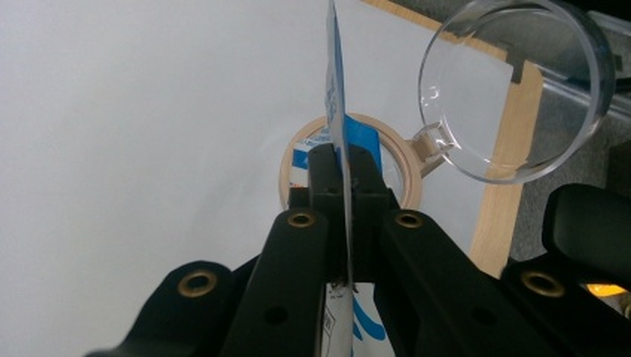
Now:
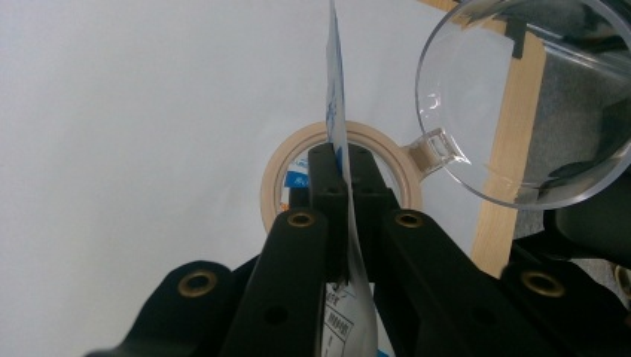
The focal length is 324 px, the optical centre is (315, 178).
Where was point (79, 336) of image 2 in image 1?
[99, 303]
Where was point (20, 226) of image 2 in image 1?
[58, 199]
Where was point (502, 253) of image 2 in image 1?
[499, 259]
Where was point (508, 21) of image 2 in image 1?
[508, 51]
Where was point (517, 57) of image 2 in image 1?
[515, 82]
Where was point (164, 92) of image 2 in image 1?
[195, 92]
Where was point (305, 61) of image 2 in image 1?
[323, 73]
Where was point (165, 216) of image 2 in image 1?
[187, 200]
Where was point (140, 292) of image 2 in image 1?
[158, 266]
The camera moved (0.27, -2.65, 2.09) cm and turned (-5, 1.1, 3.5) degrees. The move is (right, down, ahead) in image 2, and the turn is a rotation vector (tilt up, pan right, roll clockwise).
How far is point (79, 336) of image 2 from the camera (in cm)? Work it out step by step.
Match in image 1: (99, 303)
Lens distortion: small
Without the rotation = (99, 303) rotated by (5, -1.1, -3.5) degrees = (104, 286)
Disparity in y = 286 - 336 = -50 px
Pixels from centre = 286 - 178 = 108 px
Depth = (focal length * move down - pixels from centre * move ahead) / disparity = (324 * (-2.65) - 108 * 2.09) / (-50) = (-858.6 - 225.72) / (-50) = -1084.32 / (-50) = 21.7 cm
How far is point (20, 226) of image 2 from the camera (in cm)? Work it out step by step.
Match in image 1: (58, 199)
Lens distortion: small
Without the rotation = (58, 199) rotated by (5, -1.1, -3.5) degrees = (50, 187)
Disparity in y = 187 - 226 = -39 px
Pixels from centre = 187 - 178 = 9 px
Depth = (focal length * move down - pixels from centre * move ahead) / disparity = (324 * (-2.65) - 9 * 2.09) / (-39) = (-858.6 - 18.81) / (-39) = -877.41 / (-39) = 22.5 cm
